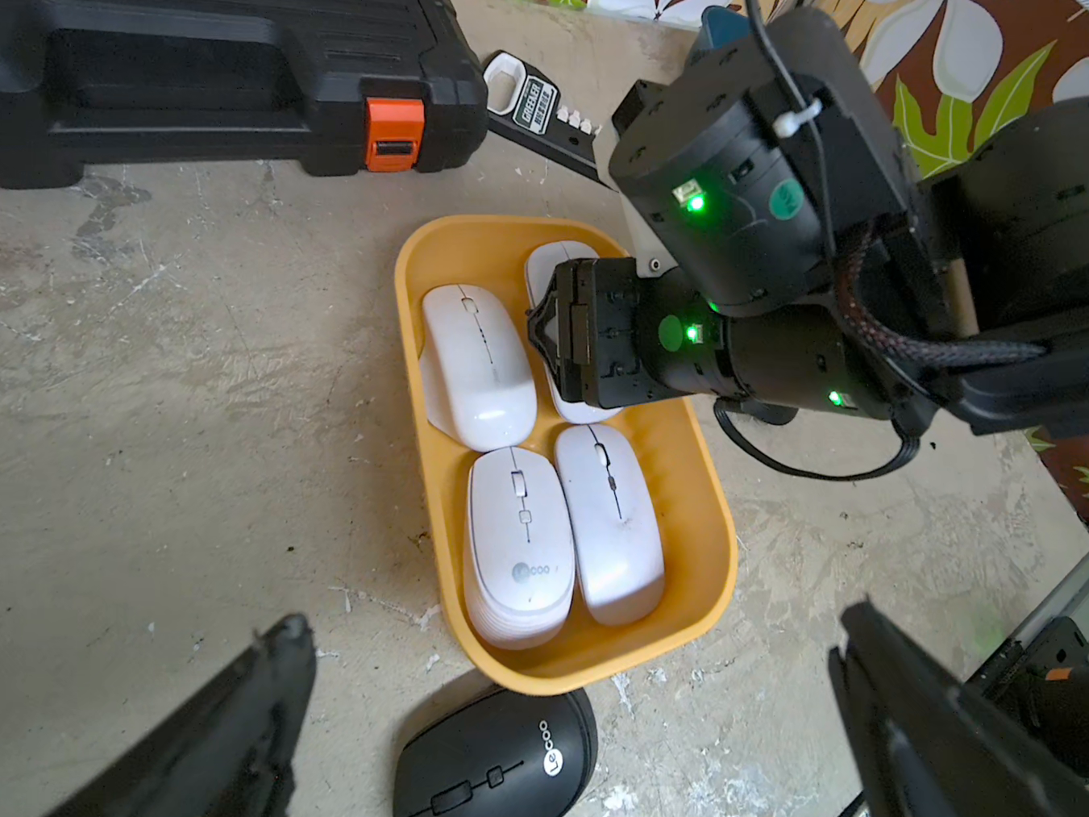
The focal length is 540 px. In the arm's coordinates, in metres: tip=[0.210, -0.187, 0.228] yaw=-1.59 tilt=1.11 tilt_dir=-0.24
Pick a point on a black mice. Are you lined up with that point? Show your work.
Black mice: pixel (499, 766)
Where the gripper would land, going straight down: (404, 698)
Offset right in the picture ≈ 0.041 m
Offset up in the picture ≈ -0.024 m
Picture right, in the arm's axes = (cos(yaw), sin(yaw)) = (cos(-1.59), sin(-1.59)) = (-0.019, -1.000)
Picture up, in the arm's axes = (-sin(yaw), cos(yaw)) = (1.000, -0.019)
Move = offset right × picture right + offset up × picture up = 0.041 × (-0.019, -1.000) + (-0.024) × (1.000, -0.019) = (-0.025, -0.041) m
New position = tip + move = (0.210, -0.187) + (-0.025, -0.041) = (0.185, -0.228) m
Length of the move = √((-0.025)² + (-0.041)²) = 0.048 m
Lined up (within 0.02 m)? 0.048 ≥ 0.02, so no
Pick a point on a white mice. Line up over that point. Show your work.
White mice: pixel (477, 380)
Where the gripper would land, going straight down: (404, 698)
Offset right in the picture ≈ 0.008 m
Offset up in the picture ≈ 0.147 m
Picture right, in the arm's axes = (cos(yaw), sin(yaw)) = (cos(-1.59), sin(-1.59)) = (-0.019, -1.000)
Picture up, in the arm's axes = (-sin(yaw), cos(yaw)) = (1.000, -0.019)
Move = offset right × picture right + offset up × picture up = 0.008 × (-0.019, -1.000) + 0.147 × (1.000, -0.019) = (0.147, -0.011) m
New position = tip + move = (0.210, -0.187) + (0.147, -0.011) = (0.357, -0.198) m
Length of the move = √(0.147² + (-0.011)²) = 0.147 m
Lined up to begin with (within 0.02 m)? 0.147 ≥ 0.02, so no
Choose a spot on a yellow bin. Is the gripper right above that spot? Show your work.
Yellow bin: pixel (472, 249)
Where the gripper would land, going straight down: (404, 698)
Offset right in the picture ≈ -0.007 m, after correcting for the viewing angle (in raw pixels, the point is right of the landing spot)
Offset up in the picture ≈ 0.229 m
Picture right, in the arm's axes = (cos(yaw), sin(yaw)) = (cos(-1.59), sin(-1.59)) = (-0.019, -1.000)
Picture up, in the arm's axes = (-sin(yaw), cos(yaw)) = (1.000, -0.019)
Move = offset right × picture right + offset up × picture up = -0.007 × (-0.019, -1.000) + 0.229 × (1.000, -0.019) = (0.229, 0.003) m
New position = tip + move = (0.210, -0.187) + (0.229, 0.003) = (0.439, -0.184) m
Length of the move = √(0.229² + 0.003²) = 0.229 m
Lined up (within 0.02 m)? 0.229 ≥ 0.02, so no
